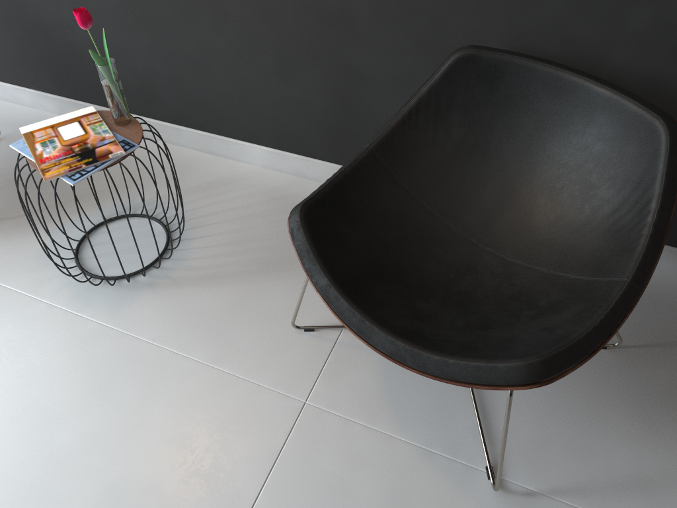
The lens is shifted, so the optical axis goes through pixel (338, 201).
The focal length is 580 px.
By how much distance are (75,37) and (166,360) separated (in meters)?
1.38

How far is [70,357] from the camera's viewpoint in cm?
165

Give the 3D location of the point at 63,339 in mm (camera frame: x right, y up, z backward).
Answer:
(-797, -399, -1694)

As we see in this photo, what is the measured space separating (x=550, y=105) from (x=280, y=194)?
1.04 metres

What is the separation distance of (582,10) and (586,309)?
30.3 inches

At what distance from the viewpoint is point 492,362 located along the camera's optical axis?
3.66 feet

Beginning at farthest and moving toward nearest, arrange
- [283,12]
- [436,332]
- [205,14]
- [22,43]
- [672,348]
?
[22,43] > [205,14] > [283,12] > [672,348] > [436,332]

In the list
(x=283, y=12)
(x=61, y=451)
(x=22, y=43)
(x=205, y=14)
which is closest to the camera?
(x=61, y=451)

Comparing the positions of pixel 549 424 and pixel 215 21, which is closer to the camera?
pixel 549 424

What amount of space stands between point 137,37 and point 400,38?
1.02m

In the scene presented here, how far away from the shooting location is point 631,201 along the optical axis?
133 cm

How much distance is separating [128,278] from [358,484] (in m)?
0.96

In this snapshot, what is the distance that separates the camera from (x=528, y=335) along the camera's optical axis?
1242 mm

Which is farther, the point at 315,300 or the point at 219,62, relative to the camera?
the point at 219,62

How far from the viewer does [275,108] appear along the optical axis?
6.89 feet

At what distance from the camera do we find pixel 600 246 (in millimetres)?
1355

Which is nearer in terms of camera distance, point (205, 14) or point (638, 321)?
point (638, 321)

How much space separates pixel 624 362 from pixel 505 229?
0.51 meters

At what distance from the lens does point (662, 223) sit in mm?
1261

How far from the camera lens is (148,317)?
5.74 ft

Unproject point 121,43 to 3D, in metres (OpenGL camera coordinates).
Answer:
(-0.82, 0.60, -2.20)

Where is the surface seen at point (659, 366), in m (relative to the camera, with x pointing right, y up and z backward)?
(0.88, -0.45, -1.60)

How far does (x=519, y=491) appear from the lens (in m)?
1.36
